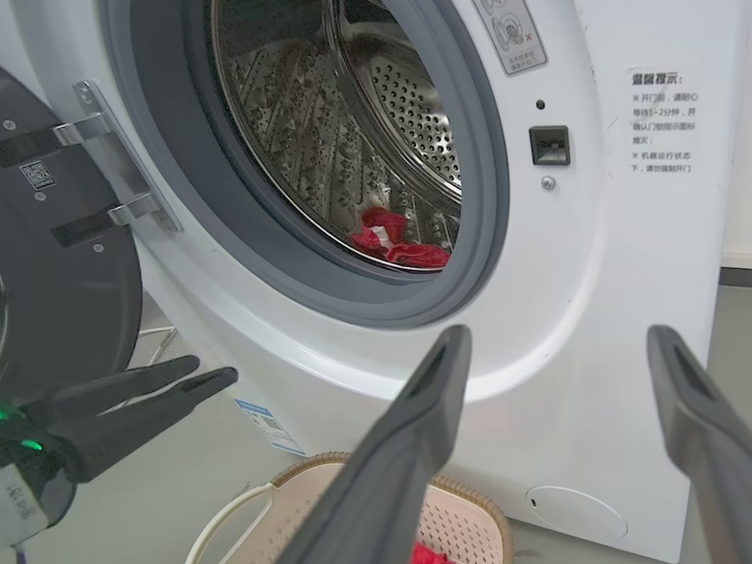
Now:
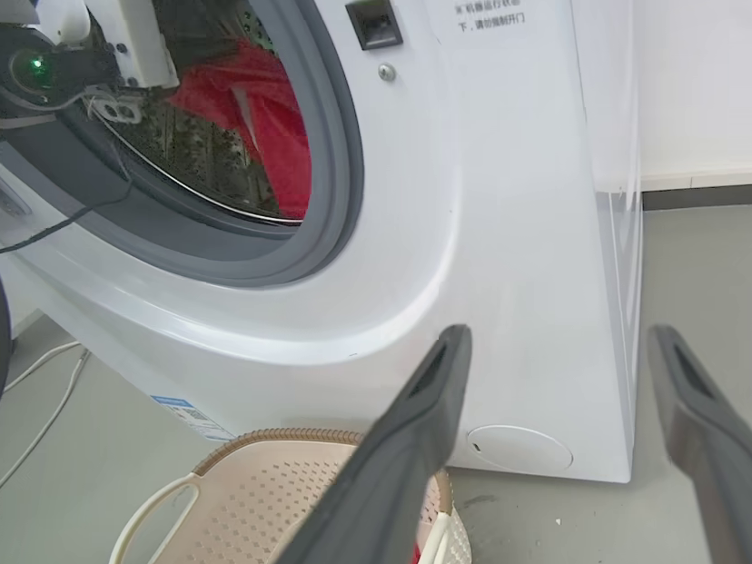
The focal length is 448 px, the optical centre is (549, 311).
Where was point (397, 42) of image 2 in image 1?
[565, 162]
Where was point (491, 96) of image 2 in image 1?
[643, 220]
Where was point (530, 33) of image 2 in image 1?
[692, 179]
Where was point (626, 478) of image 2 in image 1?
[674, 559]
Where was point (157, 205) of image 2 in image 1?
[292, 239]
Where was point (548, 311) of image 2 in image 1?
[642, 396]
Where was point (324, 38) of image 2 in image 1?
[500, 147]
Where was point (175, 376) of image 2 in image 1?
[267, 388]
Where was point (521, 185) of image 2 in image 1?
[649, 291]
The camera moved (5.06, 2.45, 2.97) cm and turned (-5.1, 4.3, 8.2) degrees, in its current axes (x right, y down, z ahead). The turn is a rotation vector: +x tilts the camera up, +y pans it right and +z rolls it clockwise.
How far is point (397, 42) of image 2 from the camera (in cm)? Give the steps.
Match in image 1: (565, 162)
Lens distortion: small
With the camera's turn undone = (565, 162) rotated by (5.1, -4.3, -8.2) degrees = (506, 118)
Parallax in x = 506 - 397 = 109 px
Pixels from centre = 506 - 549 = -43 px
Depth = (focal length * move right - pixels from centre * move ahead) / parallax = (448 * 5.06 - (-43) * 2.97) / 109 = (2266.88 - (-127.71)) / 109 = 2394.59 / 109 = 22.0 cm
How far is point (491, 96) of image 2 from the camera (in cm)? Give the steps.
Match in image 1: (643, 220)
Lens distortion: small
With the camera's turn undone = (643, 220) rotated by (5.1, -4.3, -8.2) degrees = (593, 169)
Parallax in x = 593 - 491 = 102 px
Pixels from centre = 593 - 549 = 44 px
Depth = (focal length * move right - pixels from centre * move ahead) / parallax = (448 * 5.06 - 44 * 2.97) / 102 = (2266.88 - 130.68) / 102 = 2136.2 / 102 = 20.9 cm
